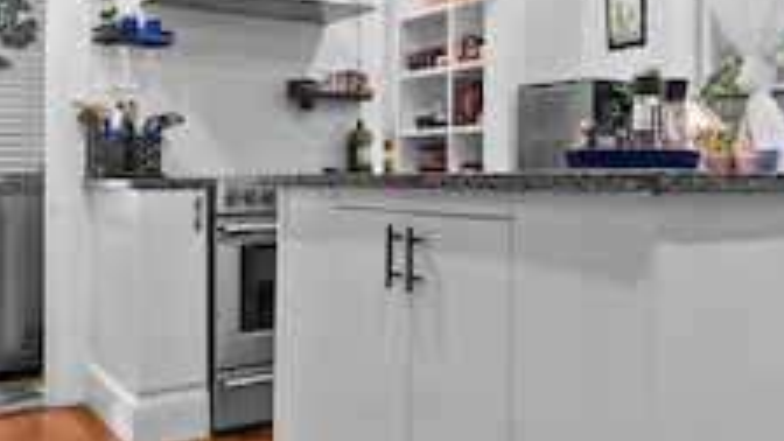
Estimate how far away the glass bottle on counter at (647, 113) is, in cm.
173.5
